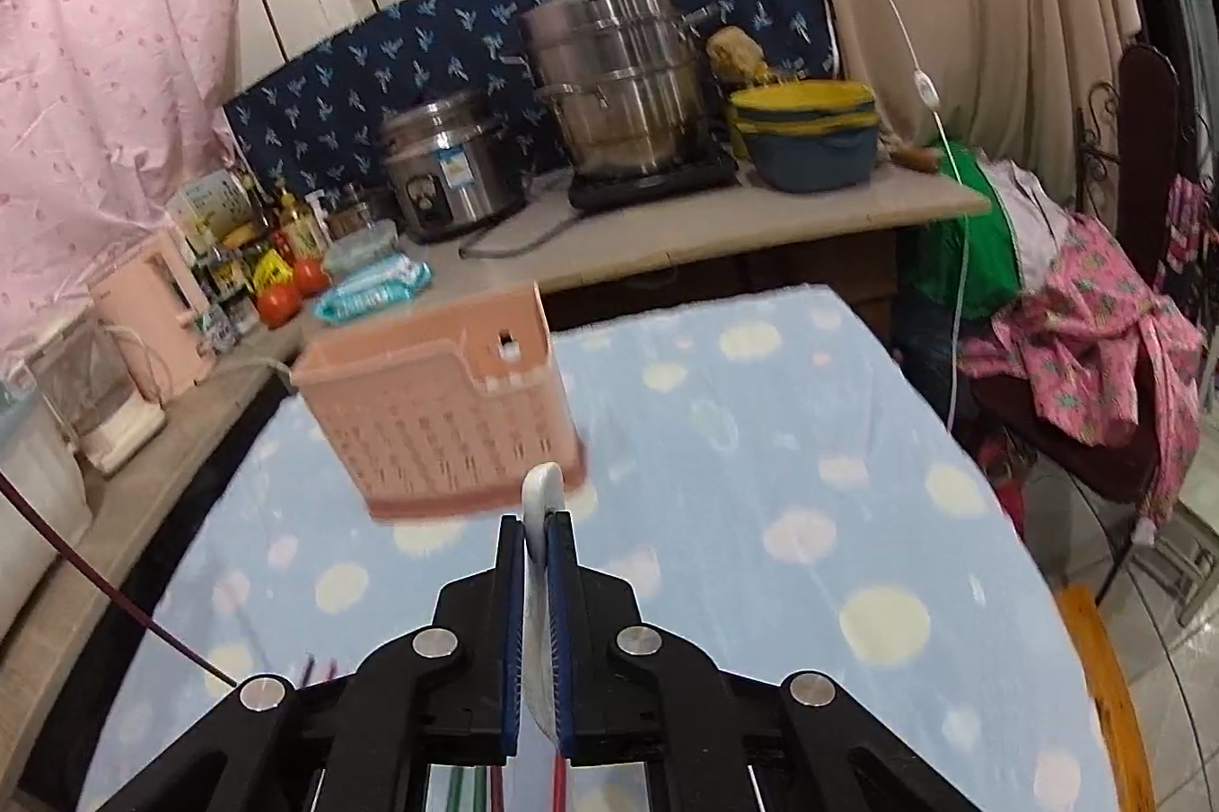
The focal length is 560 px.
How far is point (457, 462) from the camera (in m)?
0.403
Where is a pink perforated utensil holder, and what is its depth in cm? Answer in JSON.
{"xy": [435, 406], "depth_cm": 37.6}
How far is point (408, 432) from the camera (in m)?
0.391
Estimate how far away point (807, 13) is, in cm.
81.5
